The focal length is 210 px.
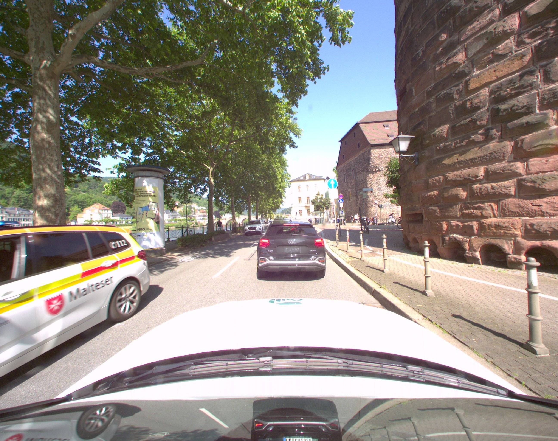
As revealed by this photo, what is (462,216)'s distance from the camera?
5325mm

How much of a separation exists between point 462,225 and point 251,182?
33071 mm

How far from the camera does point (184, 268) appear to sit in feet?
23.9

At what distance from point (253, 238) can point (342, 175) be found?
135 ft

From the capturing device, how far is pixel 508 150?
4546 mm

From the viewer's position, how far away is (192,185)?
24.1 m

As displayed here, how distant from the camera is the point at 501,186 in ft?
15.1

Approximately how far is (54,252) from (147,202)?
7.85 metres

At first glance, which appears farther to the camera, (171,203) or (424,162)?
(171,203)

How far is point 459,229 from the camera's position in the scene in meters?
5.41

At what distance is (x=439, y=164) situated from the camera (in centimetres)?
579

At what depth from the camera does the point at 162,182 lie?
10745mm

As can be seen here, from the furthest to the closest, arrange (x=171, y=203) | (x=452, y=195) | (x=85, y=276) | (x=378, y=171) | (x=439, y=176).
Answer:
(x=378, y=171), (x=171, y=203), (x=439, y=176), (x=452, y=195), (x=85, y=276)

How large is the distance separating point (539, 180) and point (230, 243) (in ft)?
47.4

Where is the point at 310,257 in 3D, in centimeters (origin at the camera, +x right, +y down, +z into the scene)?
(67, 90, 498)

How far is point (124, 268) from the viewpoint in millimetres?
3537

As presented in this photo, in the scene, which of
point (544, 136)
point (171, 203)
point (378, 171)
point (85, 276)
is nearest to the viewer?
point (85, 276)

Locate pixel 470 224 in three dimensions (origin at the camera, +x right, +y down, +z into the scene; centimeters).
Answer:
(462, 11, 514)

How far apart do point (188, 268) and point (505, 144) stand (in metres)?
9.14

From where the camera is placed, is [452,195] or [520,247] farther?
[452,195]

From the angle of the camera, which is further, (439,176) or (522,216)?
(439,176)

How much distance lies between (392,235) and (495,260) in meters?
8.04

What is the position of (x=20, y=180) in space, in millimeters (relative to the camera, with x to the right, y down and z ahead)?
(-14113, -2035, 11216)
